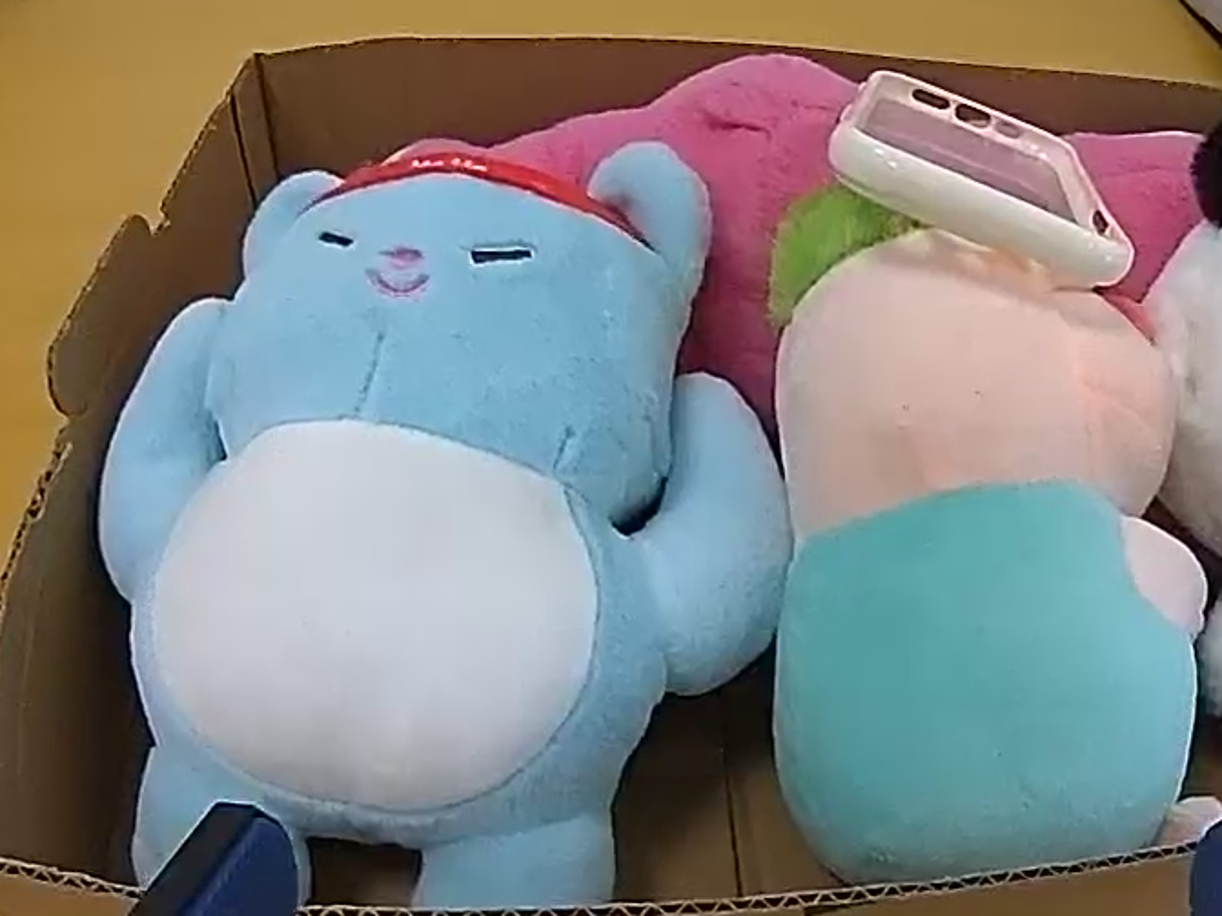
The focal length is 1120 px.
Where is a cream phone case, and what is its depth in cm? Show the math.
Position in the image: (987, 175)
Endpoints: (840, 118), (1126, 237)
Size in the image = √((1126 − 840)² + (237 − 118)²) = 310 px
Physical size ≈ 7.0 cm
Distance = focal length × physical size ÷ size in the image = 1120 × 7.0 ÷ 310 = 25.3 cm
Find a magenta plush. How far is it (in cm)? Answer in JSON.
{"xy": [743, 148], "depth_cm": 31.6}
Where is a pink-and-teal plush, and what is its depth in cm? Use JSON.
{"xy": [977, 583], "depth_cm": 22.2}
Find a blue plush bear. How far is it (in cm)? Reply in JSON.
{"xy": [414, 514], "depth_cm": 21.7}
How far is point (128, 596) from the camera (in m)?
0.245
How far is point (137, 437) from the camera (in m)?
0.254
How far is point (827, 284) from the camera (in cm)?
25.8
